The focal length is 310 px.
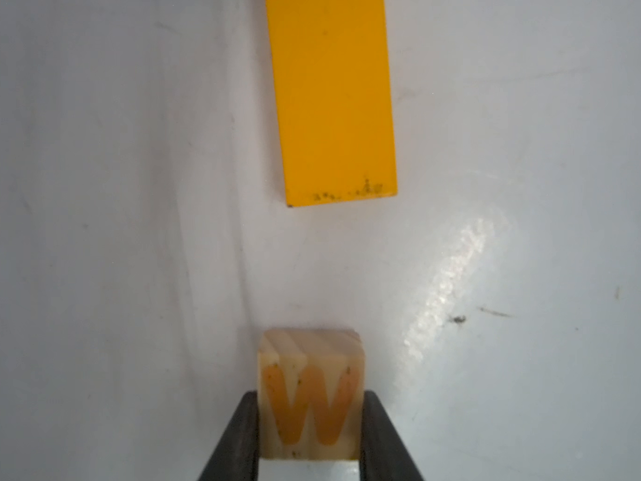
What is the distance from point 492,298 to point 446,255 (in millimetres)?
20

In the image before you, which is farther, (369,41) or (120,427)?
(120,427)

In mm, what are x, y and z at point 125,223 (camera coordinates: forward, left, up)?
(93, 59, 5)

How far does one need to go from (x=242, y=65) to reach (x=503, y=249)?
9.3 centimetres

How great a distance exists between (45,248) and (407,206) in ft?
0.36

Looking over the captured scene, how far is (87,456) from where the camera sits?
103mm

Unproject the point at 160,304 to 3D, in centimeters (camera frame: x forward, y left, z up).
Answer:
(9.7, 5.0, -1.9)

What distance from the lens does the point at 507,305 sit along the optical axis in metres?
0.10

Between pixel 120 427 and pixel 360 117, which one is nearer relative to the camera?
pixel 360 117

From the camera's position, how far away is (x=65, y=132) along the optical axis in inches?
3.52

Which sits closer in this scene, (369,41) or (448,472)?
(369,41)

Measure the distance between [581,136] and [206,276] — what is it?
118mm

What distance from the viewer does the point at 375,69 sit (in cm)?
7.6

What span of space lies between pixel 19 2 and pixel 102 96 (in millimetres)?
33

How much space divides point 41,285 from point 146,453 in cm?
6.1

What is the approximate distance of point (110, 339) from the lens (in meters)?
0.10

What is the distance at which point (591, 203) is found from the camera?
0.314 ft

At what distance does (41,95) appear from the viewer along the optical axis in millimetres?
88

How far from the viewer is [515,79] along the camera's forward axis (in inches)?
3.56

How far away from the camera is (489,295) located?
99mm

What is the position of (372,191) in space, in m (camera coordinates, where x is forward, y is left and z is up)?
(0.079, -0.013, 0.012)
